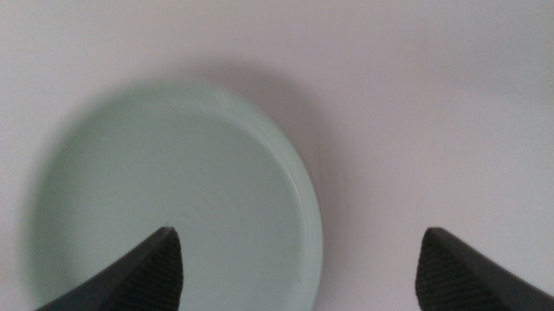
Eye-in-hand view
Query: distance camera the mint bowl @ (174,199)
Result: 0.255 m.
Query: Side of the mint bowl with respect to the end effector: left or right?
Result: Left.
